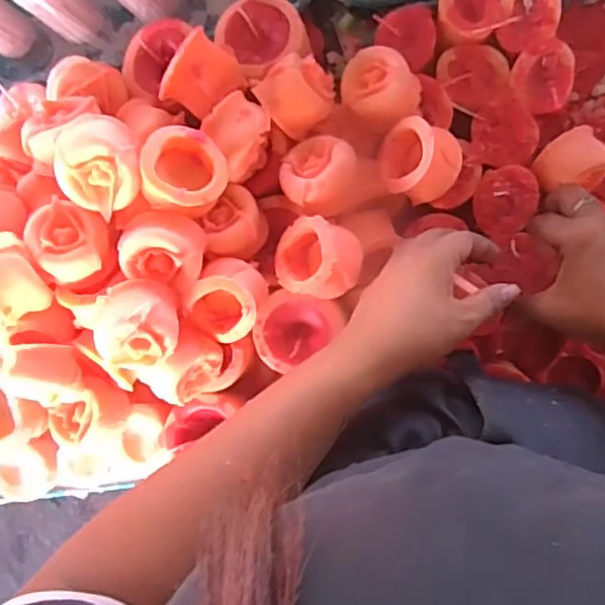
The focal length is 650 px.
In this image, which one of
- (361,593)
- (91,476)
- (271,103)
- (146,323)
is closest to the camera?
(361,593)

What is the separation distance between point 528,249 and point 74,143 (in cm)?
31.7

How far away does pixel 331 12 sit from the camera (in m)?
0.552

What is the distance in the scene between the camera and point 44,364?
1.516ft

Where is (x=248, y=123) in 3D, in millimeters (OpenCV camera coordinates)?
(-35, -122, 455)

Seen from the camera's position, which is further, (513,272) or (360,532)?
(513,272)

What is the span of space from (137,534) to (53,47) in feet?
1.511

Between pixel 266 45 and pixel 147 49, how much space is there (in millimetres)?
91

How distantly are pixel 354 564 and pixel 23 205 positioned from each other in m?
0.386

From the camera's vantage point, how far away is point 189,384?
48.0 cm

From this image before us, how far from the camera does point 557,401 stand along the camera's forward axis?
1.328ft

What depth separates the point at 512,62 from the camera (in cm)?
48.4

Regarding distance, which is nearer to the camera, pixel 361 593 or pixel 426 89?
pixel 361 593

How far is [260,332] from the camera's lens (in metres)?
0.491

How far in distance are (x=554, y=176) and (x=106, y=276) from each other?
328 millimetres

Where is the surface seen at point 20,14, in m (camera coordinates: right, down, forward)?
(-0.219, -0.225, 0.537)

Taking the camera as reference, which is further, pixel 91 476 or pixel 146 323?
pixel 91 476

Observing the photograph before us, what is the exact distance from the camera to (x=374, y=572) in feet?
0.638

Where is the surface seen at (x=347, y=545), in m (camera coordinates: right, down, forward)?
(0.015, 0.077, 0.202)

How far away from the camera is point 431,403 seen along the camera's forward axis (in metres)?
0.392

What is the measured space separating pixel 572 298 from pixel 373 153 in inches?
7.20

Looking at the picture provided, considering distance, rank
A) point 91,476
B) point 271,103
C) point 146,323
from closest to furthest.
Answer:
point 146,323 → point 271,103 → point 91,476

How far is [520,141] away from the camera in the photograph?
47.4cm
